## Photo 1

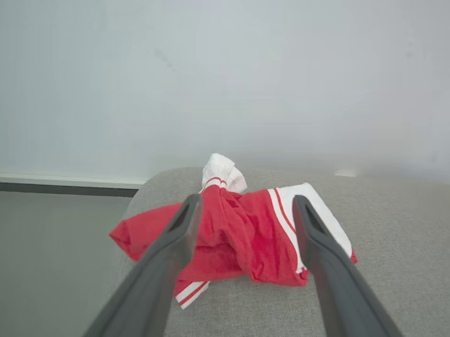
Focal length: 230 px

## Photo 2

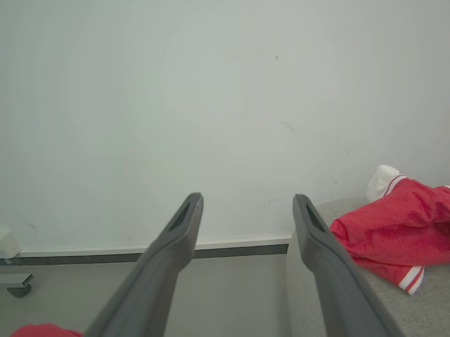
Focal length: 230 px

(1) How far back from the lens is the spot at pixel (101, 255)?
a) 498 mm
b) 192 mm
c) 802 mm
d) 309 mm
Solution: c
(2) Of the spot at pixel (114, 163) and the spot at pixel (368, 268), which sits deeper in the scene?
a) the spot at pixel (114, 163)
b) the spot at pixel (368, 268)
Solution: a
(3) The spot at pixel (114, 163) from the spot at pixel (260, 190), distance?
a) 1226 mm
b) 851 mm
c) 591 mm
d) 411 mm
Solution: d
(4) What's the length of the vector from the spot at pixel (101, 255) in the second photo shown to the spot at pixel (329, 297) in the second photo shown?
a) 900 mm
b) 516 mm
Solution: a
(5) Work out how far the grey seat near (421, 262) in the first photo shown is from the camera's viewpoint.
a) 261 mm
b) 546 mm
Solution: a
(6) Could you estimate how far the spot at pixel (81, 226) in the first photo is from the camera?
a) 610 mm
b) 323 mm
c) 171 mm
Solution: a
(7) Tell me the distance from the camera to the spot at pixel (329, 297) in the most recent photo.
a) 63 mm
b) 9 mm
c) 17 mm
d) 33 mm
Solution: a
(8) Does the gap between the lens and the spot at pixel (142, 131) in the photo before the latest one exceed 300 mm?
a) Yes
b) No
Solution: a
